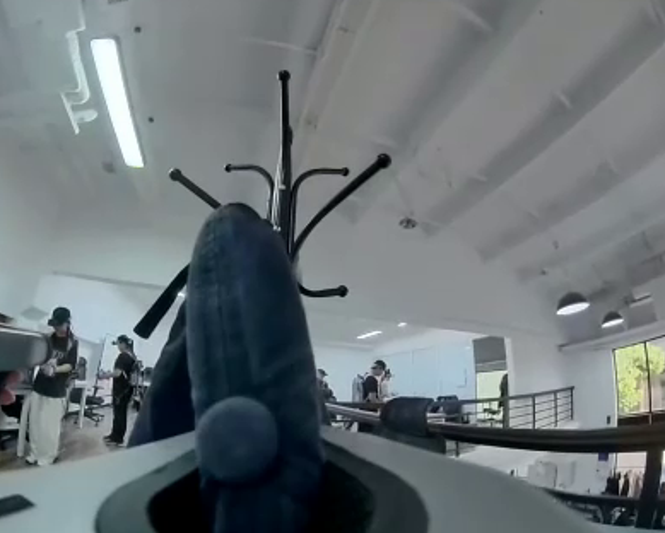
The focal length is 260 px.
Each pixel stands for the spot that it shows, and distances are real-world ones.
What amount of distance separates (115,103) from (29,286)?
239.4cm

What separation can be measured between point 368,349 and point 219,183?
3.986 metres

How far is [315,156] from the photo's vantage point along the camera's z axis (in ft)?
9.256

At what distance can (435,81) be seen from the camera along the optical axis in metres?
2.125

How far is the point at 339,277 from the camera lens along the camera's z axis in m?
3.714

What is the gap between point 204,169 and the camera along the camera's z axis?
2.729 meters

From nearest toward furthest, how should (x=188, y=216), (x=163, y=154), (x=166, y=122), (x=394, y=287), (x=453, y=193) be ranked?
(x=166, y=122)
(x=163, y=154)
(x=188, y=216)
(x=453, y=193)
(x=394, y=287)

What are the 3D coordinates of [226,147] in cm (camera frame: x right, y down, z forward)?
(-107.3, -131.0, 251.4)

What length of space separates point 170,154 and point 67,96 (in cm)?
140.9

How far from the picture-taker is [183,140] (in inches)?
90.75

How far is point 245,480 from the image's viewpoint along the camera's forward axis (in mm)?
61

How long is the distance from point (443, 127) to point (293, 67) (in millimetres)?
1614

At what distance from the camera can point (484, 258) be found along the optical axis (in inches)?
189.70

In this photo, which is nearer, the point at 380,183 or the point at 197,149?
the point at 197,149

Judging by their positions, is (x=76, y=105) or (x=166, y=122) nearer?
(x=76, y=105)

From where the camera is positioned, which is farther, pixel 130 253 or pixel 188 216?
pixel 188 216

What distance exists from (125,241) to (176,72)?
2.069 metres

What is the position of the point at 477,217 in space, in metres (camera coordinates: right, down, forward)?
(2.253, -0.767, 3.945)

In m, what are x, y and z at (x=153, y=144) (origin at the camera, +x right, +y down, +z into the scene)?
(-1.825, -1.387, 2.224)

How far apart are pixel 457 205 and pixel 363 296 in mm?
1883

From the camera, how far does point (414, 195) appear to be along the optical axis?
11.544ft

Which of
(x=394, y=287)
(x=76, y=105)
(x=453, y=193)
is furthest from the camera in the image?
(x=394, y=287)

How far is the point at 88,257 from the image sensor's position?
7.484 ft
